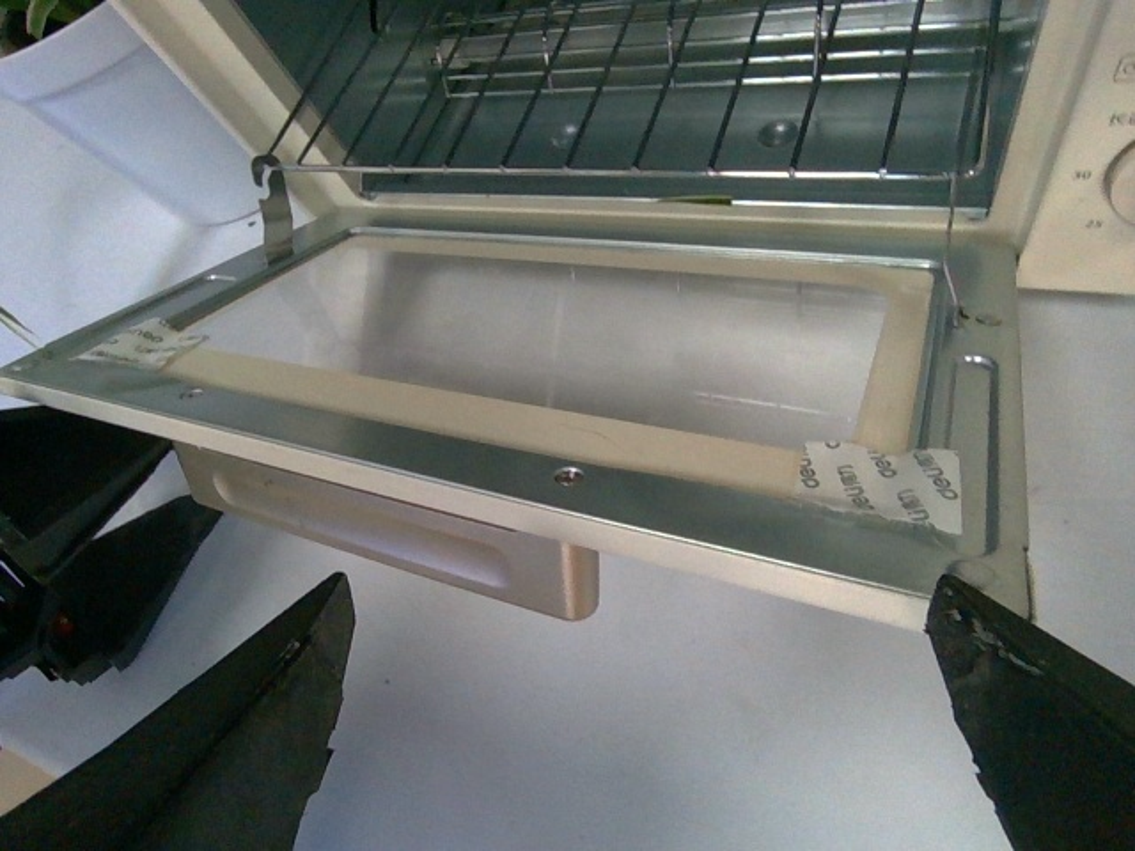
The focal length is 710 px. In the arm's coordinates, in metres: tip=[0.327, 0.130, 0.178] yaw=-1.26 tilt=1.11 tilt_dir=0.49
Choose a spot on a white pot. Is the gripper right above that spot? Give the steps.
White pot: at (93, 78)
Where the gripper would land: (746, 744)
Error right in the image ≈ -0.249 m
Error up in the image ≈ 0.277 m
Image right, in the arm's axes = (cos(yaw), sin(yaw)) = (cos(-1.26), sin(-1.26)) = (0.306, -0.952)
Image up, in the arm's axes = (-sin(yaw), cos(yaw)) = (0.952, 0.306)
Move = error right × image right + error up × image up = -0.249 × (0.306, -0.952) + 0.277 × (0.952, 0.306) = (0.188, 0.322) m
Target = tip + move = (0.327, 0.130) + (0.188, 0.322) = (0.515, 0.452) m
Distance to move = √(0.188² + 0.322²) = 0.373 m
Lined up (within 0.02 m)? 0.373 ≥ 0.02, so no
